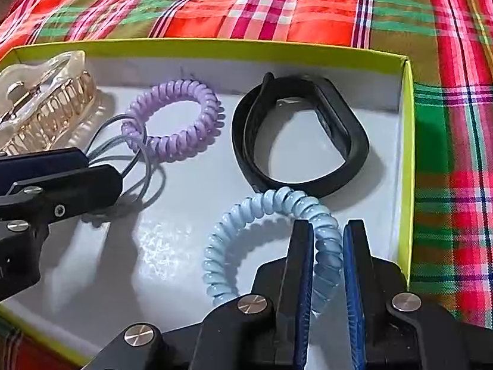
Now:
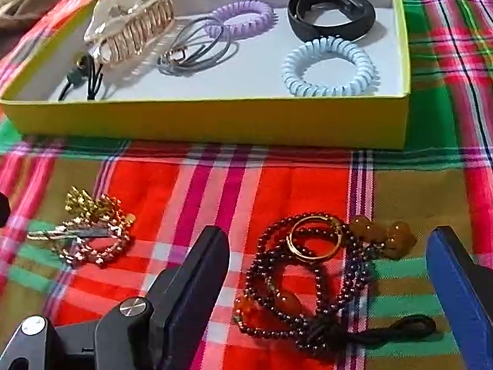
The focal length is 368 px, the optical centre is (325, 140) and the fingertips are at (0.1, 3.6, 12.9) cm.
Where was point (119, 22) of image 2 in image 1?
[8, 130]
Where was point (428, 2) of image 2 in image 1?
[453, 96]
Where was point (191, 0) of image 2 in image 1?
[117, 69]
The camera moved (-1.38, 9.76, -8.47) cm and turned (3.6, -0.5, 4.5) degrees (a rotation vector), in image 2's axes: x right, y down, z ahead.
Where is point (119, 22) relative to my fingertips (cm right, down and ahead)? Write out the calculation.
In image 1: (8, 130)
Lens distortion: too large to triangulate
Depth by eye ≈ 21.6 cm
Right of the camera ≈ -14.2 cm
Down from the camera ≈ -8.1 cm
Offset = (right, down, depth) - fingertips = (-14.2, -8.1, 21.6) - (0.1, 3.6, 12.9) = (-14.3, -11.7, 8.7) cm
Between the fingers? no
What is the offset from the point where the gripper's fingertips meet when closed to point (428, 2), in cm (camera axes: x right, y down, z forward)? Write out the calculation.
In image 1: (453, 96)
Lens distortion: too large to triangulate
Depth by eye ≈ 27.4 cm
Right of the camera ≈ 8.3 cm
Down from the camera ≈ -11.1 cm
Offset = (right, down, depth) - fingertips = (8.3, -11.1, 27.4) - (0.1, 3.6, 12.9) = (8.2, -14.7, 14.5) cm
Between the fingers? no
